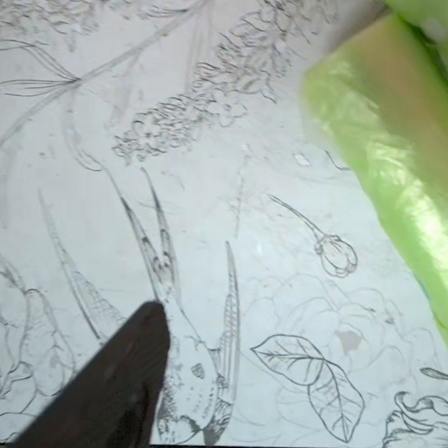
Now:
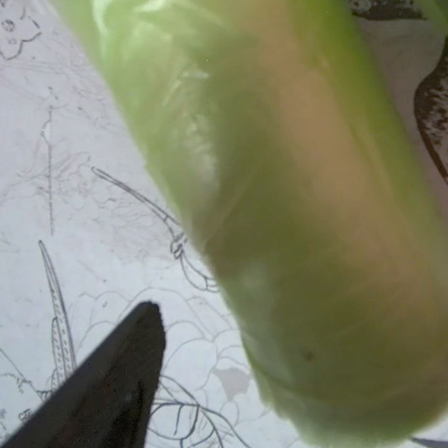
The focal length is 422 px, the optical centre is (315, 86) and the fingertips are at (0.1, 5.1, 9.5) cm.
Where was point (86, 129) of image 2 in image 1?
[268, 170]
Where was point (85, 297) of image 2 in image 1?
[253, 280]
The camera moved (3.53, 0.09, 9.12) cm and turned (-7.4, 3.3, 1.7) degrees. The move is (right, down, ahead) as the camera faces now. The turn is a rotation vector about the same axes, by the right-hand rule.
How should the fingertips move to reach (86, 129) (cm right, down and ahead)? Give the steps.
Same point in image 1: (268, 170)
Lens distortion: small
Without the rotation = (268, 170) rotated by (7.4, -3.3, -1.7) degrees = (246, 117)
Disparity in x = 246 - 86 = 160 px
Pixels from centre = 246 - 315 = -69 px
Depth = (focal length · move right - pixels from centre · move ahead) / disparity = (422 · 3.53 - (-69) · 9.12) / 160 = (1489.66 - (-629.28)) / 160 = 2118.94 / 160 = 13.2 cm
Right of the camera = (x - centre x) · depth / focal length = (86 - 315) · 13.2 / 422 = -7.2 cm
Down from the camera = (y - centre y) · depth / focal length = (129 - 86) · 13.2 / 422 = 1.3 cm
Offset = (right, down, depth) - fingertips = (-7.2, 1.3, 13.2) - (0.1, 5.1, 9.5) = (-7.3, -3.8, 3.7) cm
Is that point where the fingertips would close? no
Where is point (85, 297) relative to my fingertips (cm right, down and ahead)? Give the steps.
Same point in image 1: (253, 280)
Lens distortion: small
Without the rotation = (253, 280) rotated by (7.4, -3.3, -1.7) degrees = (236, 221)
Disparity in x = 236 - 85 = 151 px
Pixels from centre = 236 - 315 = -79 px
Depth = (focal length · move right - pixels from centre · move ahead) / disparity = (422 · 3.53 - (-79) · 9.12) / 151 = (1489.66 - (-720.48)) / 151 = 2210.14 / 151 = 14.6 cm
Right of the camera ≈ -8.0 cm
Down from the camera ≈ 6.8 cm
Offset = (right, down, depth) - fingertips = (-8.0, 6.8, 14.6) - (0.1, 5.1, 9.5) = (-8.1, 1.7, 5.1) cm
Is that point where the fingertips would close? no
